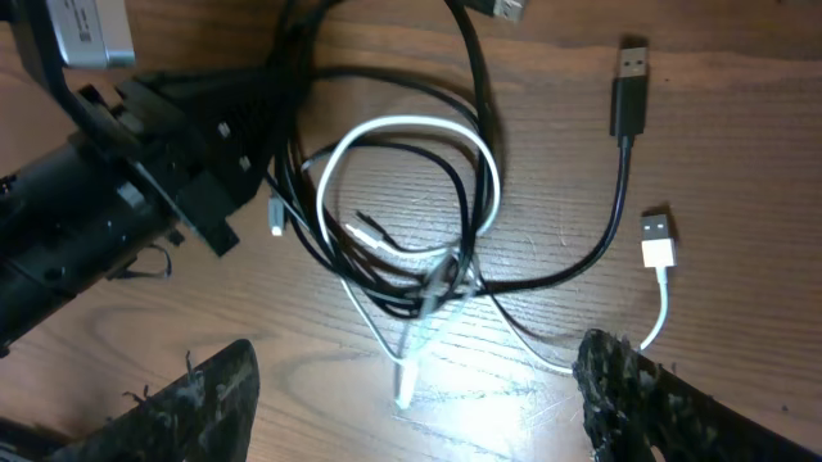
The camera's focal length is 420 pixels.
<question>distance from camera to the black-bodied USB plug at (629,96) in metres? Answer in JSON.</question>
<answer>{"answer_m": 0.195}</answer>
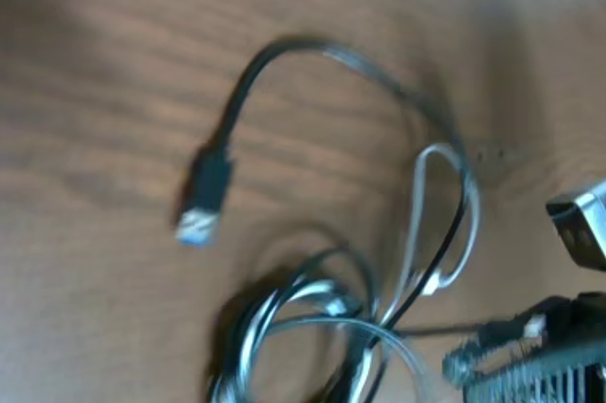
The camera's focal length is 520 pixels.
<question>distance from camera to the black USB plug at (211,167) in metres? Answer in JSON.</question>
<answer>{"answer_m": 0.228}</answer>
